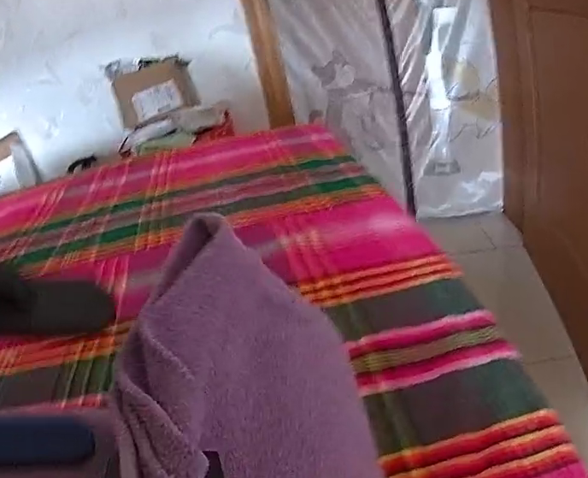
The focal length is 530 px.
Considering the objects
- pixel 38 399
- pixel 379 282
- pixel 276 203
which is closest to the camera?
pixel 38 399

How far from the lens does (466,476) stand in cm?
16.5

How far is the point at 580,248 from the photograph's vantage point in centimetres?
125.0

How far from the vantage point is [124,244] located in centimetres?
39.8

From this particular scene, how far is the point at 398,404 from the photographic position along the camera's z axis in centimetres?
20.2

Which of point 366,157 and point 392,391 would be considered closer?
point 392,391

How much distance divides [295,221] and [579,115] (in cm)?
110.5

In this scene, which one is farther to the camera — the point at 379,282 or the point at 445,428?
the point at 379,282

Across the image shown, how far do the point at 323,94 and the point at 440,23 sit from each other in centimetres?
52.8

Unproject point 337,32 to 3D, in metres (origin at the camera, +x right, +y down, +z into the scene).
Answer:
(0.181, -0.723, 1.744)

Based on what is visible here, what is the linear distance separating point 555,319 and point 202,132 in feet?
3.664

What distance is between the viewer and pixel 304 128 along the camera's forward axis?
64.4 cm

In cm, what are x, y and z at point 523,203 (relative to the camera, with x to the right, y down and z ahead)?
(81.9, -15.2, 173.6)

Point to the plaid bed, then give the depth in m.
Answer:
[512,458], 0.167 m

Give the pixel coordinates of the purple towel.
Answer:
(255,347)

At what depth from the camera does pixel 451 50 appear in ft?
5.902

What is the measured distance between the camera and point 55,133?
59.89 inches

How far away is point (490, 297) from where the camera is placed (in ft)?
5.054

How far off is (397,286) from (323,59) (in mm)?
1632
